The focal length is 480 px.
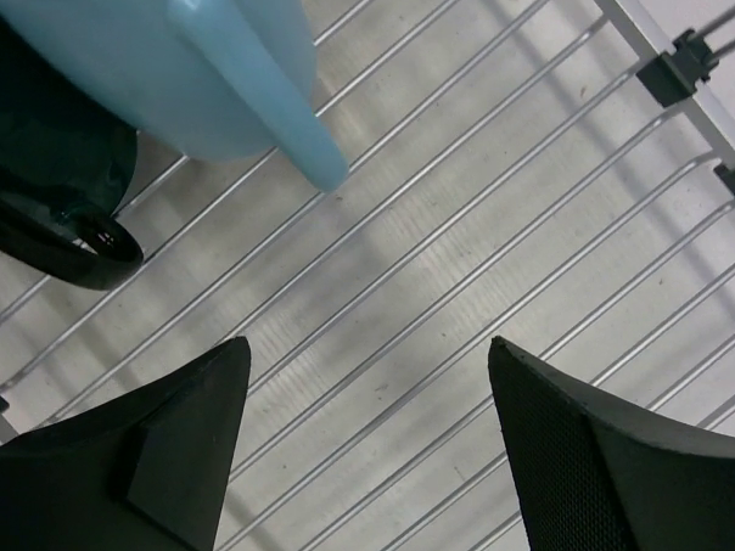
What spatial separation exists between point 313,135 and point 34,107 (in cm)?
8.6

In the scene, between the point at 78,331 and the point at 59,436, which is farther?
the point at 78,331

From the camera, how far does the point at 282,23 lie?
151 millimetres

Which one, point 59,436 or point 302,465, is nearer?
point 59,436

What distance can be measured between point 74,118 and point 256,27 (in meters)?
0.072

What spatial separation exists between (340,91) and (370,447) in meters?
0.187

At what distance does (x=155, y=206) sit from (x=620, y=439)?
0.242 metres

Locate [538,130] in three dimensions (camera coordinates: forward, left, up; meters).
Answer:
(0.246, -0.088, 0.075)

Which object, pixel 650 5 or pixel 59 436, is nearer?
pixel 59 436

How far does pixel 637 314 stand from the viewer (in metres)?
0.249

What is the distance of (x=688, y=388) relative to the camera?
25.0cm

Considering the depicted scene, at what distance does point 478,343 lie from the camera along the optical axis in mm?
251

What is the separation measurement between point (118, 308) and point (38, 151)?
0.393ft

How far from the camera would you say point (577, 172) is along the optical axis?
247 millimetres

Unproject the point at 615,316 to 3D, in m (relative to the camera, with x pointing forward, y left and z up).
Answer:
(0.249, -0.130, -0.022)

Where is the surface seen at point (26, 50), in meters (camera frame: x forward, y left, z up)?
(0.141, 0.101, 0.066)

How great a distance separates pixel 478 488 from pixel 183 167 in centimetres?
23.1

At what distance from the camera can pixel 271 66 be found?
0.126 meters

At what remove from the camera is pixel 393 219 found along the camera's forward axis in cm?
24.9

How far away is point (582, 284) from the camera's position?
0.816 ft

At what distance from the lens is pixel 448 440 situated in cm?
25.4
